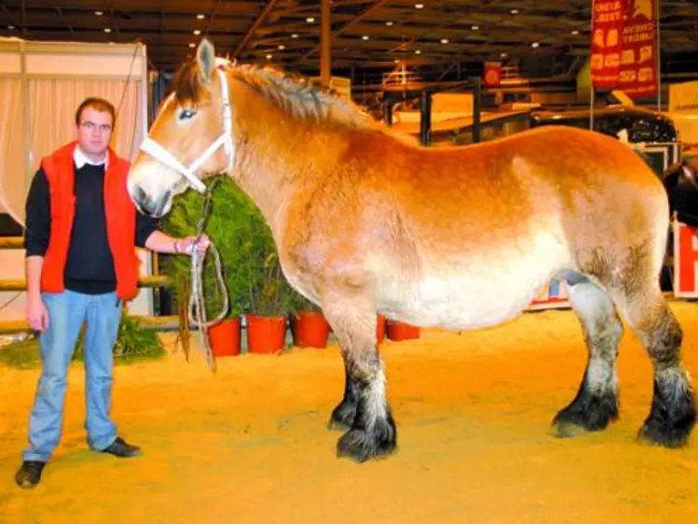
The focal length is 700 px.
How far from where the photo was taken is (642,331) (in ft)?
12.3

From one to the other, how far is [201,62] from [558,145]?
1.96 metres

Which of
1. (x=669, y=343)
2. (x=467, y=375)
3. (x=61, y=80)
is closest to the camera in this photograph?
(x=669, y=343)

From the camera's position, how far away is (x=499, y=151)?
3863mm

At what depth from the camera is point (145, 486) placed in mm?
3500

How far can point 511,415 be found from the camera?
15.0 feet

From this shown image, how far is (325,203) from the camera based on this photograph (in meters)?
3.62

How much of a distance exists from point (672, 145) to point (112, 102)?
27.7ft

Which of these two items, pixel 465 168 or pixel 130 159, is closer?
pixel 465 168

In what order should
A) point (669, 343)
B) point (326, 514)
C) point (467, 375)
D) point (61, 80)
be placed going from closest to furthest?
point (326, 514), point (669, 343), point (467, 375), point (61, 80)

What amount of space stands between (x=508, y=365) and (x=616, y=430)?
1.74 m

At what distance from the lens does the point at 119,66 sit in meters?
6.88

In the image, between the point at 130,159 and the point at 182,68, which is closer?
the point at 182,68

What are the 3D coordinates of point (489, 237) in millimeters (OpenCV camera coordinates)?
(733, -127, 3656)

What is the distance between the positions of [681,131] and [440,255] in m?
13.5

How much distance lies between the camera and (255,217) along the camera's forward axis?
21.4 ft

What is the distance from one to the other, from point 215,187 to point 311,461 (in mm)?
3386

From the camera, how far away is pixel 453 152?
12.8 ft

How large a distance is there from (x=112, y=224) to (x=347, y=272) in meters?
1.23

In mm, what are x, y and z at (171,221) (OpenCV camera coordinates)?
(-1625, -370, 6438)

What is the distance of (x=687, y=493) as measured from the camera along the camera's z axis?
331 centimetres

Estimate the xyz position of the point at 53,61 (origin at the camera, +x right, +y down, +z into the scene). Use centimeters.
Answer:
(-286, -194, 680)

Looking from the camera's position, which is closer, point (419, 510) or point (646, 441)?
point (419, 510)
